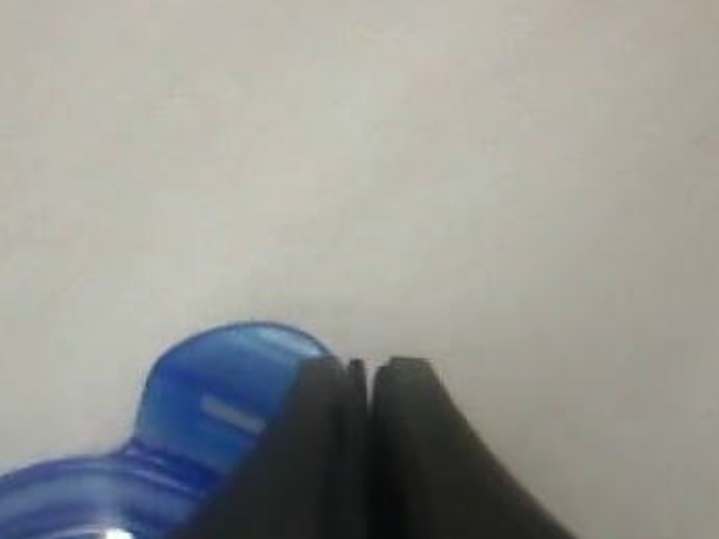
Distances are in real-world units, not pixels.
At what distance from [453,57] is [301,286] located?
0.140ft

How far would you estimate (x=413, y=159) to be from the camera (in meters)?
0.155

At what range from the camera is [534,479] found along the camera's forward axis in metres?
0.149

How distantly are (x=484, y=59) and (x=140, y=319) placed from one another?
65 mm

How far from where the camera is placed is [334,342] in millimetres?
152

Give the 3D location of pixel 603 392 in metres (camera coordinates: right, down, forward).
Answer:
(0.036, 0.018, 0.150)

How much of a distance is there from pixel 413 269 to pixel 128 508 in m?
0.053

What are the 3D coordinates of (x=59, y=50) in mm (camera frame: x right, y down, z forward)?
(-46, -34, 158)

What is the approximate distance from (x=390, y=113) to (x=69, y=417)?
65 mm

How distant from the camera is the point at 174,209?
154 mm

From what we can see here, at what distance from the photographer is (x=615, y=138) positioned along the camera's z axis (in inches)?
6.12

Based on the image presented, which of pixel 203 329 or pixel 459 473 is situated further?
pixel 203 329

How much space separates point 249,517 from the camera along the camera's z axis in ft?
0.279

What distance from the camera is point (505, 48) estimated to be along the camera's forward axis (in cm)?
15.7

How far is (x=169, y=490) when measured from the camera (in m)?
0.147

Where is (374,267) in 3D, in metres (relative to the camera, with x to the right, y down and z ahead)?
(0.002, 0.000, 0.153)

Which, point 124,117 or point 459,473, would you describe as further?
point 124,117

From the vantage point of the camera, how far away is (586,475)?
0.149 m

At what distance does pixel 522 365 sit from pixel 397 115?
0.042 metres

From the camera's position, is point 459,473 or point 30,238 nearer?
point 459,473
